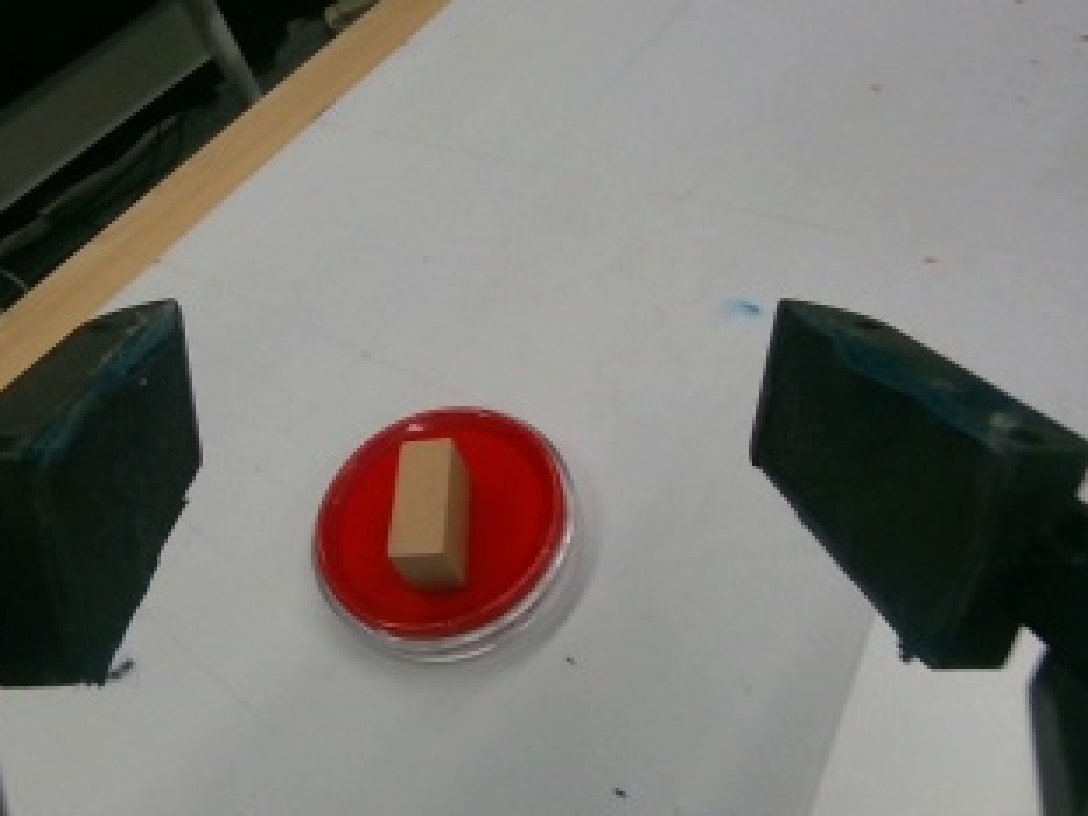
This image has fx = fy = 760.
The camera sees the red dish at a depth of twenty-two centimetres.
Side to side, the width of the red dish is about eight centimetres.
